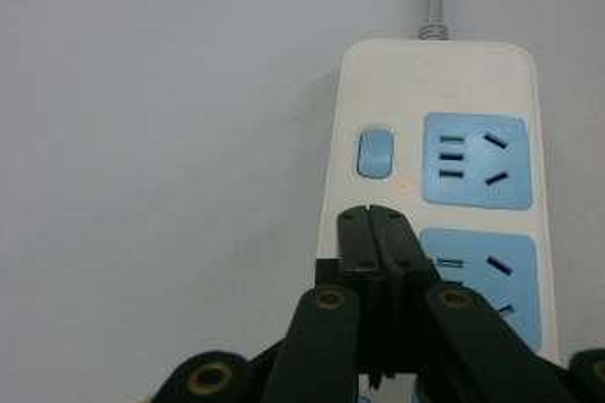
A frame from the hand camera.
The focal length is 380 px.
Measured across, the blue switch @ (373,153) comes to 1.1 centimetres.
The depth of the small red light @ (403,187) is 12.4 centimetres.
